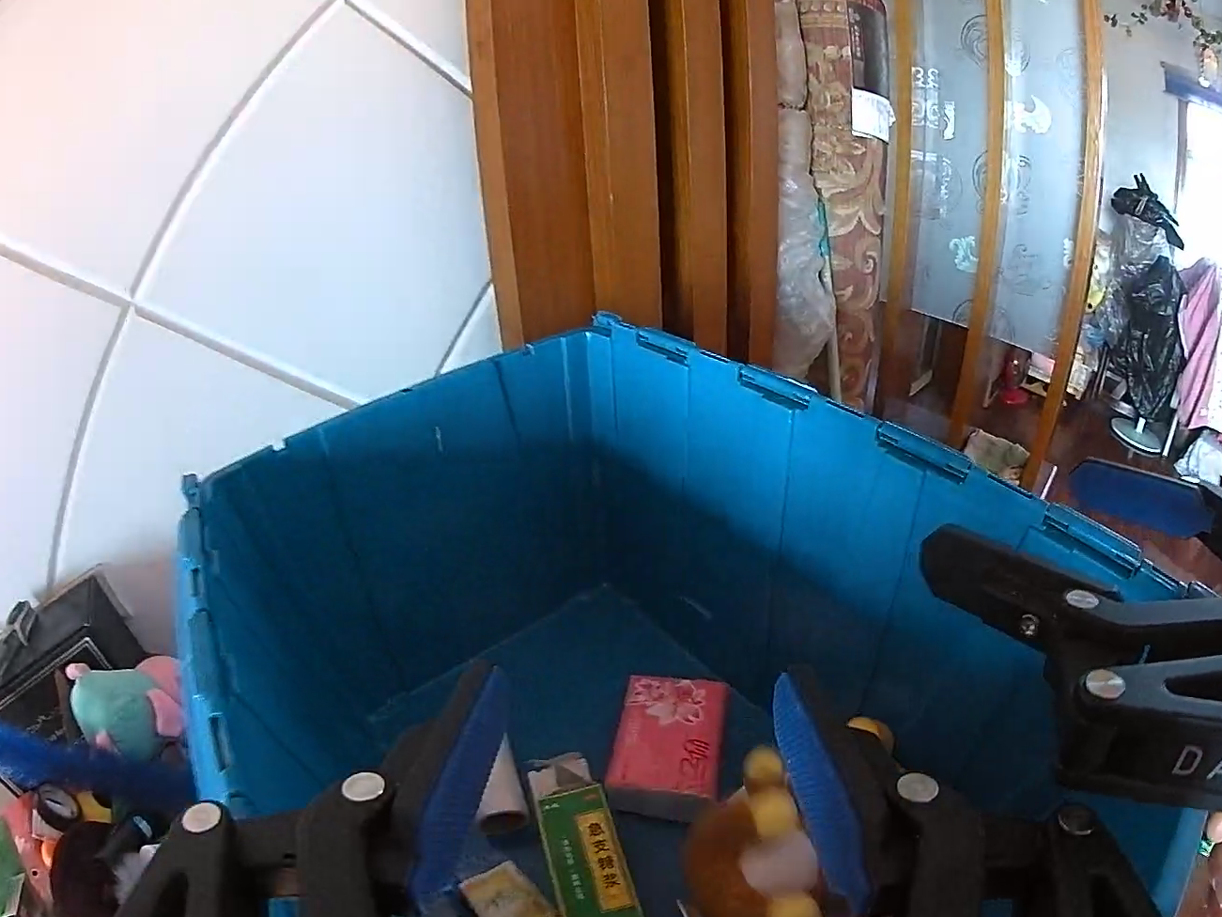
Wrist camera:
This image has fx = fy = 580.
<question>Judging by the image, how wide do you think the pink packet at 671,748 is? Round it. Write numbers in words.</question>
<answer>three inches</answer>
<question>In this picture, how far from the camera is the pink packet at 671,748? Round it. Write numbers in words.</question>
<answer>seventeen inches</answer>
<question>From where this photo was taken, how far away is the green box at 597,876? Round it. Write numbers in words.</question>
<answer>fourteen inches</answer>
<question>Give the depth of the crate at 409,491 relative to the camera. Round it. Write numbers in words.</question>
<answer>eighteen inches</answer>
